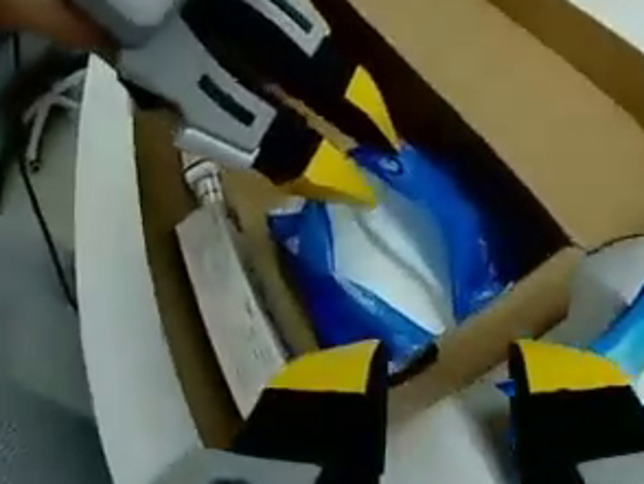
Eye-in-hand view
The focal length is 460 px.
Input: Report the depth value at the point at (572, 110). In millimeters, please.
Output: 227 mm
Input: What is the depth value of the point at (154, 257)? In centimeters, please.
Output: 20.6 cm
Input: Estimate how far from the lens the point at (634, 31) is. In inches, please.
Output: 11.6 in
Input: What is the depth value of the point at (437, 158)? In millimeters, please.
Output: 221 mm
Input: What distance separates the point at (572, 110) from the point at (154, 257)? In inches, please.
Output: 9.3 in
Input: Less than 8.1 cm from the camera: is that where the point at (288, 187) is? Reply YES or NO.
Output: NO
